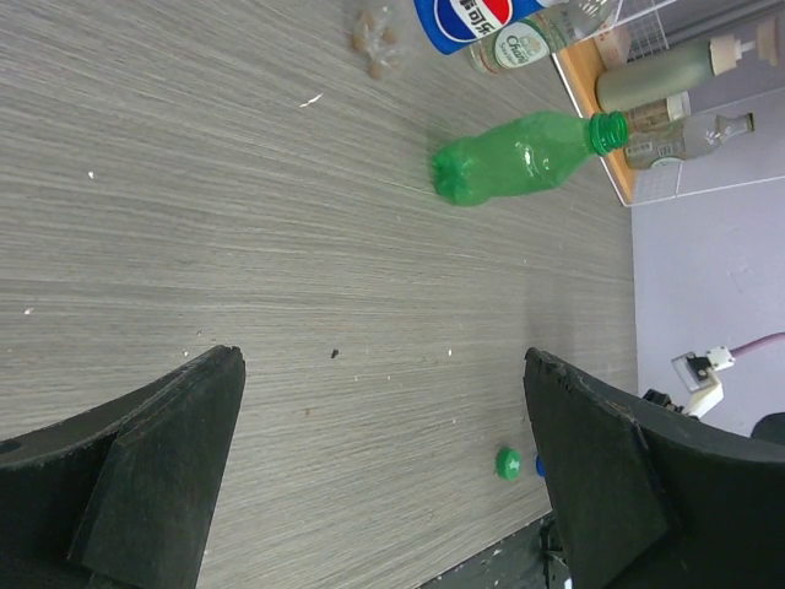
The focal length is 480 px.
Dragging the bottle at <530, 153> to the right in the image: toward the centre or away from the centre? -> away from the centre
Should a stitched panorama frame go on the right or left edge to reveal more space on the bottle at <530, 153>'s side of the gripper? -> right
